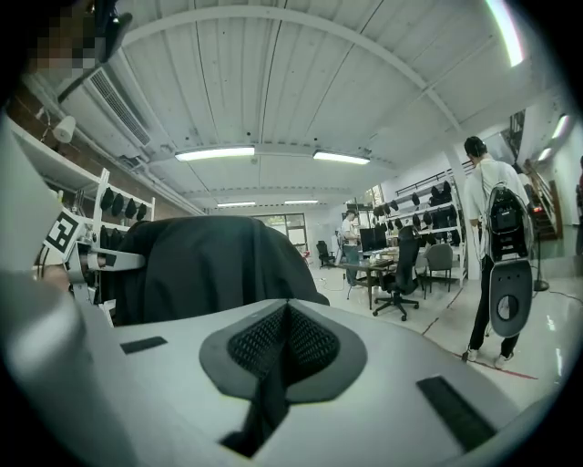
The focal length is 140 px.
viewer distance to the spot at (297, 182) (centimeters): 403.2
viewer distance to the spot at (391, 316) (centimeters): 143.0
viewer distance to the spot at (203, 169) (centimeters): 264.3
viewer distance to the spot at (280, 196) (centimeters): 449.0
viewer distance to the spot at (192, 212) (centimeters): 412.3
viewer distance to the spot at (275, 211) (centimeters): 513.4
